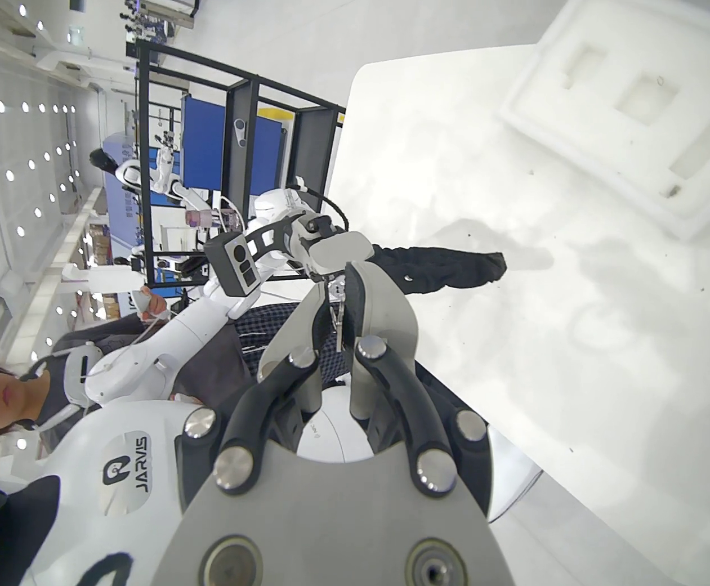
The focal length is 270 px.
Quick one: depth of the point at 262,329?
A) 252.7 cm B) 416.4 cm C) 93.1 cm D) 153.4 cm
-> C
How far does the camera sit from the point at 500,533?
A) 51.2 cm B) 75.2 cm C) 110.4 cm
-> C
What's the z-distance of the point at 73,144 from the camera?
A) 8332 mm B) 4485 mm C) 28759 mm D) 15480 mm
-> B
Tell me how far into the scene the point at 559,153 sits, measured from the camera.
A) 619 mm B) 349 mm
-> B
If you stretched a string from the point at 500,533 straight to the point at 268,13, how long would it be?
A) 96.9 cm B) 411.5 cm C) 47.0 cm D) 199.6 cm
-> B
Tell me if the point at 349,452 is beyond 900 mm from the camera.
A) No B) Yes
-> A
